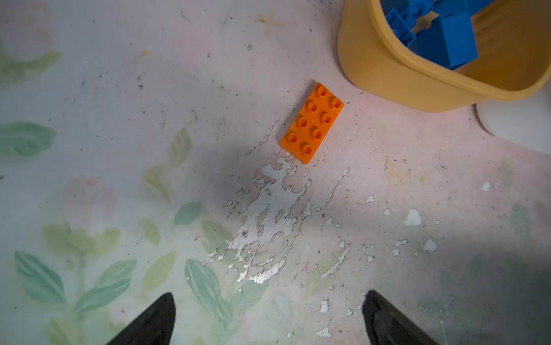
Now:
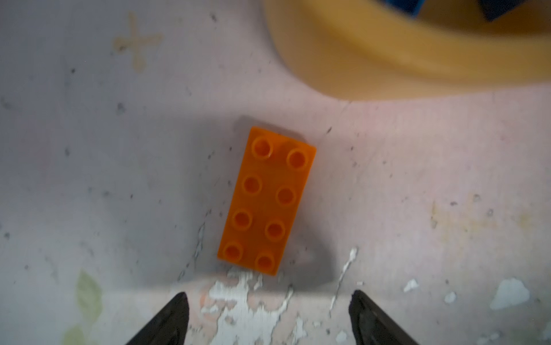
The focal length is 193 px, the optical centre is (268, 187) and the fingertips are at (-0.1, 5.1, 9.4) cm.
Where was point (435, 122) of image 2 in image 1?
[393, 118]
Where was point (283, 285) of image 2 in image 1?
[305, 178]
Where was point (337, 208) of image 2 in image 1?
[343, 143]
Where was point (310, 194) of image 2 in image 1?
[333, 130]
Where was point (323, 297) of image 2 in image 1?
[325, 192]
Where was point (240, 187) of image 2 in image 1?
[307, 106]
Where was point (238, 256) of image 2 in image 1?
[295, 142]
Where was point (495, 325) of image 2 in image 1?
[405, 235]
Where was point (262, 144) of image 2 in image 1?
[323, 89]
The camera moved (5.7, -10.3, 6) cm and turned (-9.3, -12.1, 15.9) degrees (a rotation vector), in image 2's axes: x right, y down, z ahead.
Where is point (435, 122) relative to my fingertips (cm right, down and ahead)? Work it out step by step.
In image 1: (393, 118)
Lens distortion: small
Without the rotation = (393, 118) rotated by (9.3, 12.1, -15.9) degrees = (441, 14)
Disparity in y = 14 - 122 = -108 px
Pixels from centre = 14 - 187 = -173 px
Depth = (focal length * move down - pixels from centre * move ahead) / disparity = (193 * (-10.3) - (-173) * 6) / (-108) = (-1987.9 - (-1038)) / (-108) = -949.9 / (-108) = 8.8 cm
Right of the camera: about 7.6 cm
Down from the camera: about -2.8 cm
Offset = (right, down, depth) - fingertips = (7.6, -2.8, 8.8) - (-0.1, 5.1, 9.4) = (7.7, -7.9, -0.6) cm
Would closing now pinch that exact spot? no
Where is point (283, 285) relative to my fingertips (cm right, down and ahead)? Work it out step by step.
In image 1: (305, 178)
Lens distortion: small
Without the rotation = (305, 178) rotated by (9.3, 12.1, -15.9) degrees = (342, 128)
Disparity in y = 128 - 285 = -157 px
Pixels from centre = 128 - 187 = -59 px
Depth = (focal length * move down - pixels from centre * move ahead) / disparity = (193 * (-10.3) - (-59) * 6) / (-157) = (-1987.9 - (-354)) / (-157) = -1633.9 / (-157) = 10.4 cm
Right of the camera: about 0.8 cm
Down from the camera: about 4.9 cm
Offset = (right, down, depth) - fingertips = (0.8, 4.9, 10.4) - (-0.1, 5.1, 9.4) = (0.9, -0.2, 1.0) cm
Would closing now pinch that exact spot? maybe
